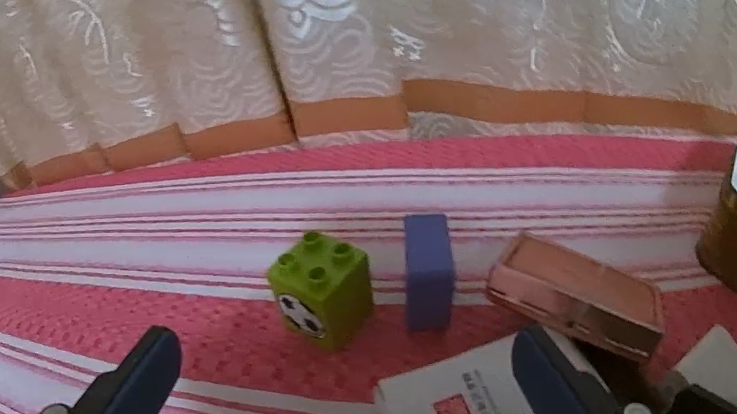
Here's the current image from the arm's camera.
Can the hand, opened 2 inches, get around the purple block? yes
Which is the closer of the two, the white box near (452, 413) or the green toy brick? white box
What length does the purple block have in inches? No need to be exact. 2
